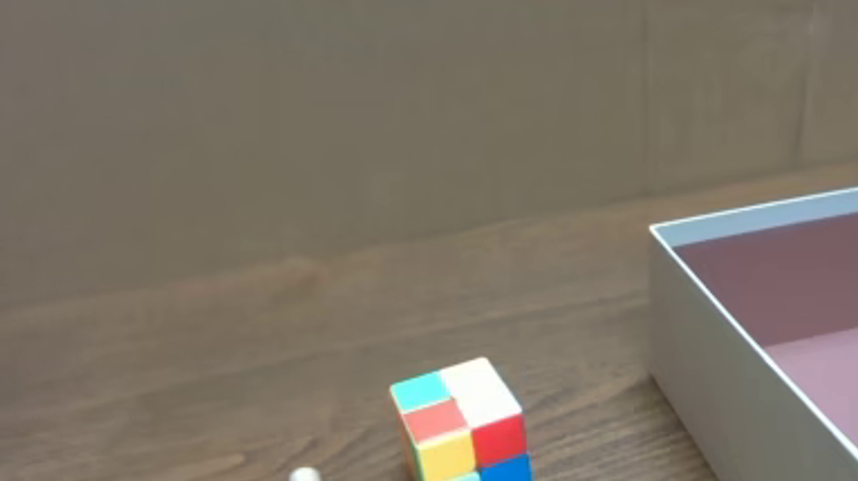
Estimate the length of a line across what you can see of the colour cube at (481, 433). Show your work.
True size ≈ 5.1 cm
Edge pixels: (410, 456), (523, 421)
Size in pixels = √((523 − 410)² + (456 − 421)²) = 118 px
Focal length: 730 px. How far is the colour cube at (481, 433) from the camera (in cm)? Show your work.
Depth = focal length × true size / size in pixels = 730 × 5.1 / 118 = 31.6 cm
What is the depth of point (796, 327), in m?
0.423
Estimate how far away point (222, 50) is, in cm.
51.0
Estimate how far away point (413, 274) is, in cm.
55.6
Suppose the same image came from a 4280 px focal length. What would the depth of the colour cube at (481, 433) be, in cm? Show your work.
Depth = focal length × true size / size in pixels = 4280 × 5.1 / 118 = 185.0 cm
